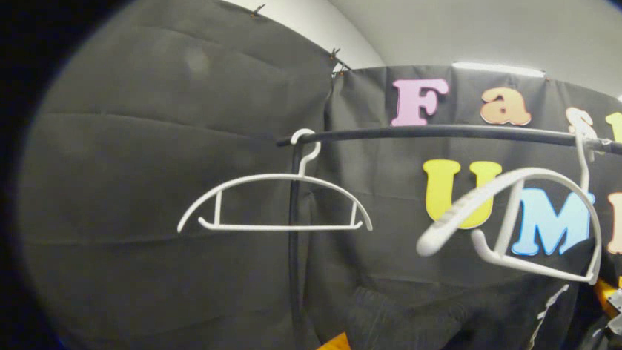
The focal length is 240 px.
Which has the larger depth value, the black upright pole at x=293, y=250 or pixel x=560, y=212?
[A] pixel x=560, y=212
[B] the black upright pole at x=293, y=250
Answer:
[A]
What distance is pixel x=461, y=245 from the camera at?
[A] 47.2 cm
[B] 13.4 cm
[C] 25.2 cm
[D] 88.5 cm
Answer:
[D]
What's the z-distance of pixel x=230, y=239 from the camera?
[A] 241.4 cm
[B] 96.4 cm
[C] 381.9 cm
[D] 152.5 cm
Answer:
[B]
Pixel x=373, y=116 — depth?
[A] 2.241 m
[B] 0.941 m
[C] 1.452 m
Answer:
[C]
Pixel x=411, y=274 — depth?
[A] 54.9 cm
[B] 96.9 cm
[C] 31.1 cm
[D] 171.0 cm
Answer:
[B]
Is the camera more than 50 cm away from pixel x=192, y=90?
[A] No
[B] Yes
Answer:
[B]
